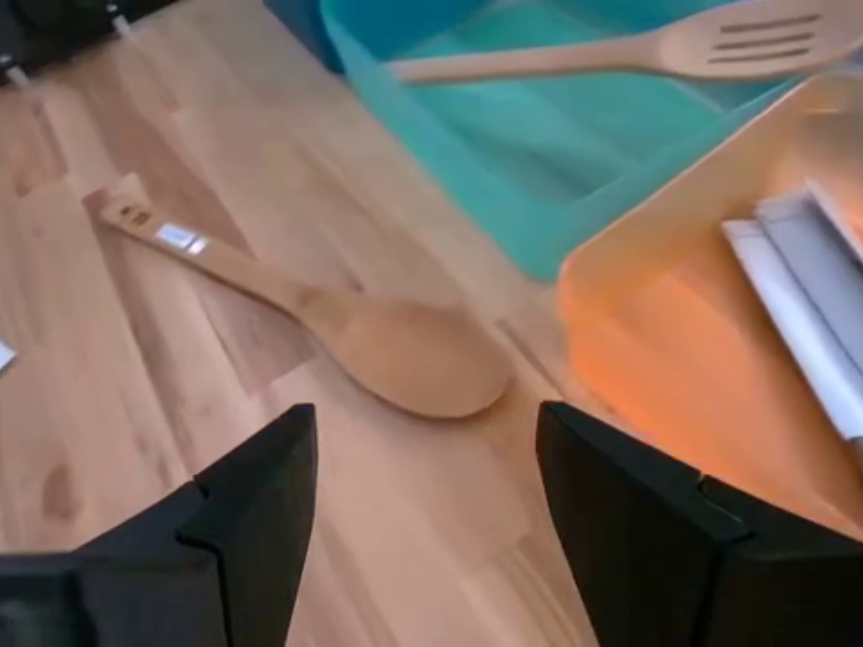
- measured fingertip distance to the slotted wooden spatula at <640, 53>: 28 centimeters
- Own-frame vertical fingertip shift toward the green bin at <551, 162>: up
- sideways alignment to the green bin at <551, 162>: right by 9 centimeters
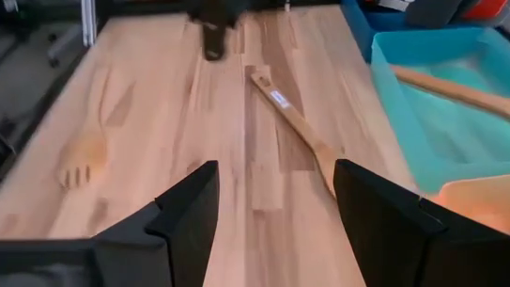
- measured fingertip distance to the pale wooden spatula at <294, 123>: 32 centimeters
